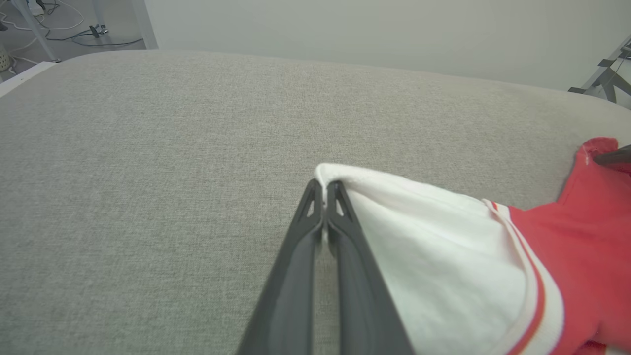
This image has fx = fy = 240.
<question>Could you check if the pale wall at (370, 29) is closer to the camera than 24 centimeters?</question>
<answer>no</answer>
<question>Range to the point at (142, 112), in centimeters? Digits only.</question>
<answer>22.7</answer>
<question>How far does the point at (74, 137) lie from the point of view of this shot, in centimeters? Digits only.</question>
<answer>19.9</answer>
